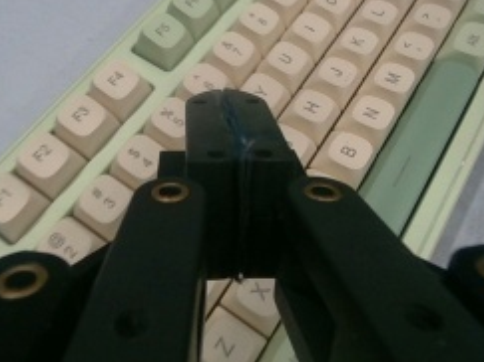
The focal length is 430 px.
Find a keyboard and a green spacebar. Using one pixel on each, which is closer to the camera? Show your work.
Keyboard: pixel (361, 18), depth ~ 17.7 cm
Green spacebar: pixel (409, 158), depth ~ 14.7 cm
Depths: 14.7 < 17.7
Answer: green spacebar
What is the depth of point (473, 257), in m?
0.065
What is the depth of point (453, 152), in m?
0.154
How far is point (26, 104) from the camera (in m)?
0.205
